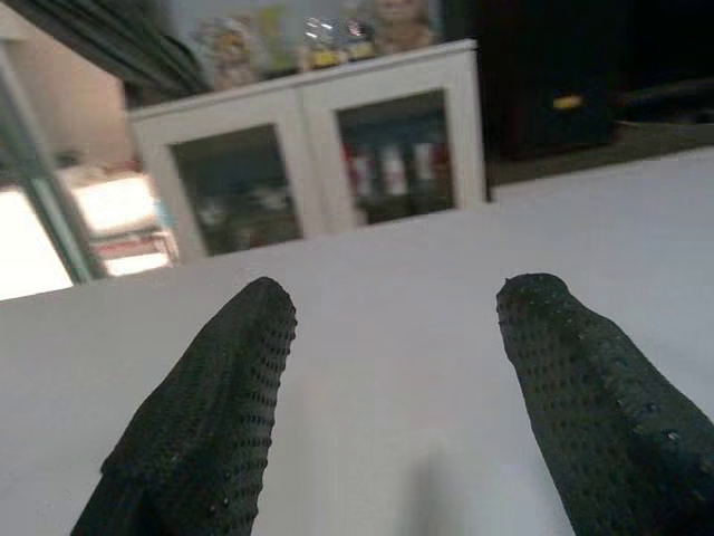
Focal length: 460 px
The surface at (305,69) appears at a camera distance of 1.081 m.
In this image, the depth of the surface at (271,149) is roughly 0.952 m.
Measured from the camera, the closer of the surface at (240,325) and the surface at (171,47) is the surface at (240,325).
